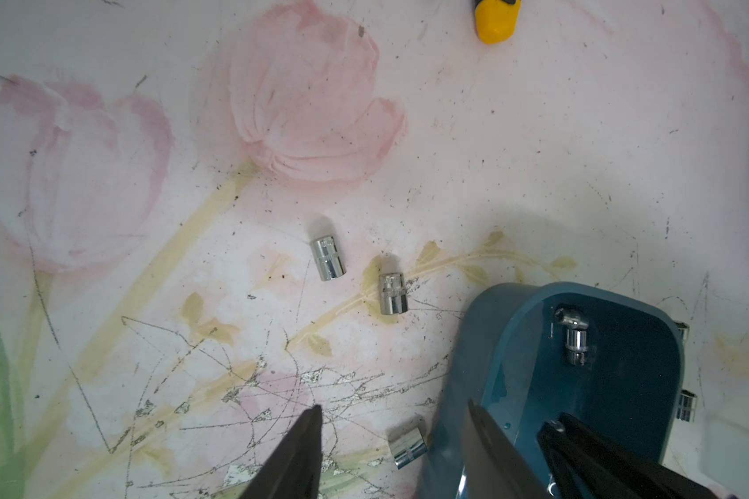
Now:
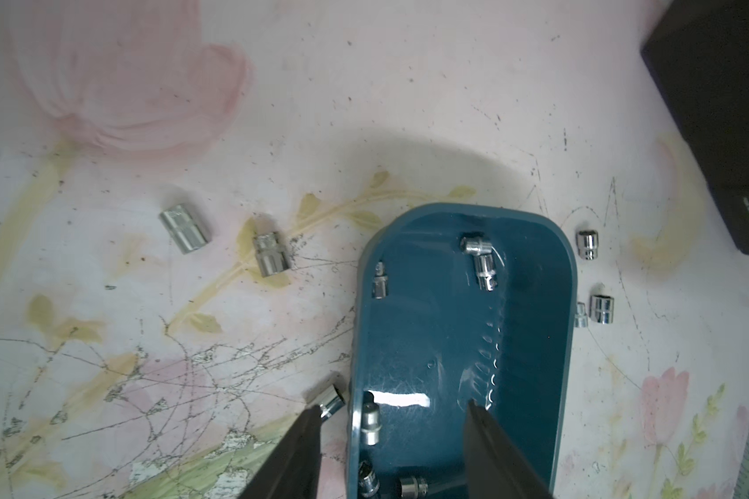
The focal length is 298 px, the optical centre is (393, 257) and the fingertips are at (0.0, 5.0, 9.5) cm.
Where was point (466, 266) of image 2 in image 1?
[556, 336]
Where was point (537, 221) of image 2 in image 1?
[654, 314]
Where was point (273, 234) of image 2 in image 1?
[398, 276]
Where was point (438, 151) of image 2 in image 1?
[550, 220]
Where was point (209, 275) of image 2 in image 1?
[333, 301]
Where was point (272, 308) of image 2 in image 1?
[378, 343]
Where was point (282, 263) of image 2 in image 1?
[402, 305]
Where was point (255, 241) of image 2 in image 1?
[382, 280]
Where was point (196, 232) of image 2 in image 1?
[337, 264]
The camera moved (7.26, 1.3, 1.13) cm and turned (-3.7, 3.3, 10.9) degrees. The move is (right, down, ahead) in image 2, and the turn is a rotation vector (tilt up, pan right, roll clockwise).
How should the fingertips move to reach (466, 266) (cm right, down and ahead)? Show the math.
Same point in image 1: (556, 336)
Lens distortion: small
Corrected for the turn = (556, 336) rotated by (3.7, -3.3, -10.9) degrees = (542, 285)
Shift in x = 542 − 466 = 76 px
Pixels from centre = 542 − 393 = 149 px
Depth = (focal length × move right − pixels from centre × move ahead) / shift = (298 × 7.26 − 149 × 1.13) / 76 = (2163.48 − 168.37) / 76 = 1995.11 / 76 = 26.3 cm
Right of the camera = (x − centre x) × depth / focal length = (466 − 393) × 26.3 / 298 = 6.4 cm
Down from the camera = (y − centre y) × depth / focal length = (266 − 257) × 26.3 / 298 = 0.8 cm
From the fingertips = (right, down, depth) − fingertips = (6.4, 0.8, 26.3) − (0.0, 5.0, 9.5) = (6.4, -4.2, 16.8) cm
Between the fingers? no
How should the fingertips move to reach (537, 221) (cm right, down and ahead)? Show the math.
Same point in image 1: (654, 314)
Lens distortion: small
Corrected for the turn = (654, 314) rotated by (3.7, -3.3, -10.9) degrees = (628, 246)
Shift in x = 628 − 537 = 91 px
Pixels from centre = 628 − 393 = 235 px
Depth = (focal length × move right − pixels from centre × move ahead) / shift = (298 × 7.26 − 235 × 1.13) / 91 = (2163.48 − 265.55) / 91 = 1897.93 / 91 = 20.9 cm
Right of the camera = (x − centre x) × depth / focal length = (537 − 393) × 20.9 / 298 = 10.1 cm
Down from the camera = (y − centre y) × depth / focal length = (221 − 257) × 20.9 / 298 = -2.5 cm
From the fingertips = (right, down, depth) − fingertips = (10.1, -2.5, 20.9) − (0.0, 5.0, 9.5) = (10.1, -7.5, 11.4) cm
Between the fingers? no
